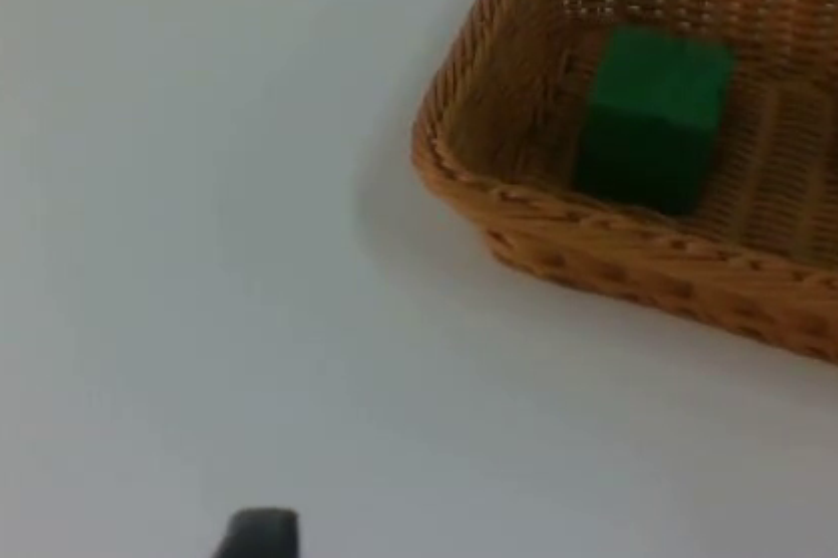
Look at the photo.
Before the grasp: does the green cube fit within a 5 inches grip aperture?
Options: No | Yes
Yes
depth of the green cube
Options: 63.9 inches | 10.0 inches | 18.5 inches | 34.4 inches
18.5 inches
